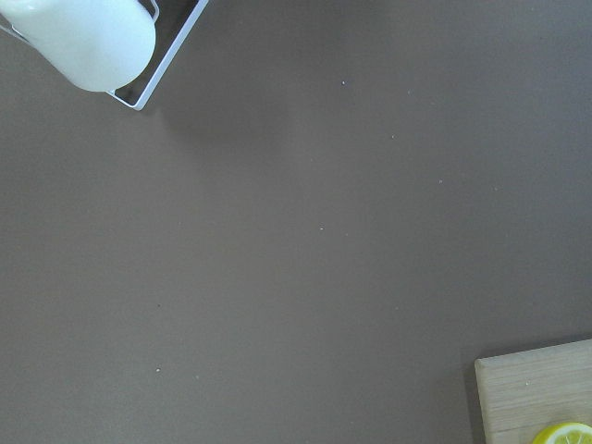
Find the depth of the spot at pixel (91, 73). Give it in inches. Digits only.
11.1

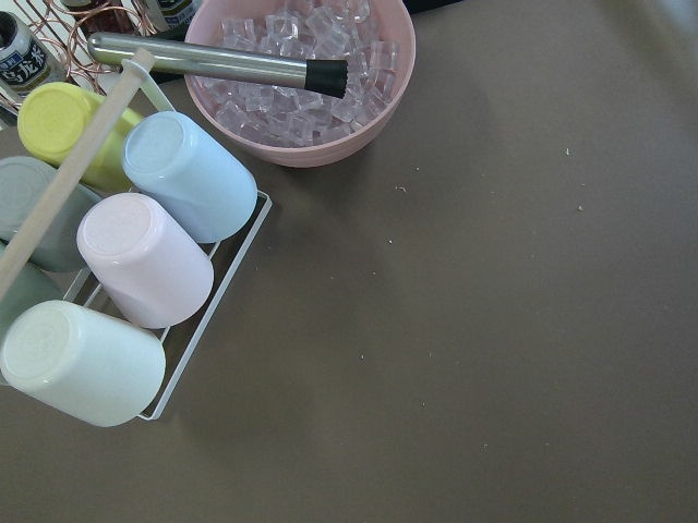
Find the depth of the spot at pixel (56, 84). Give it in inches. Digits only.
13.5

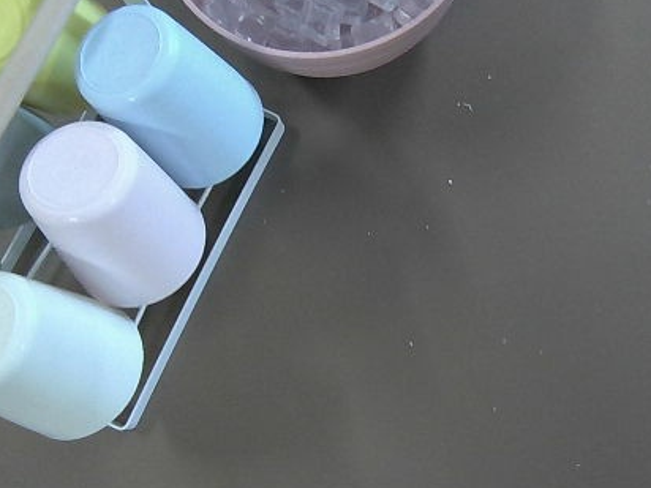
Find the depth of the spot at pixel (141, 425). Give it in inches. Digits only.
19.1

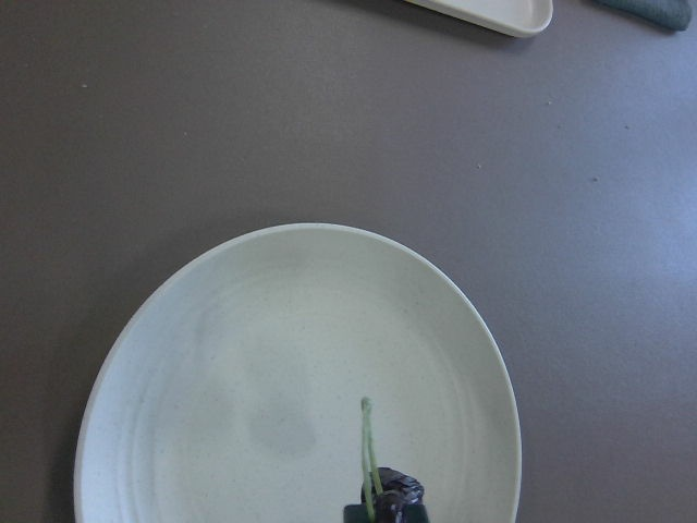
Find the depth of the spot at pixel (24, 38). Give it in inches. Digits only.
9.1

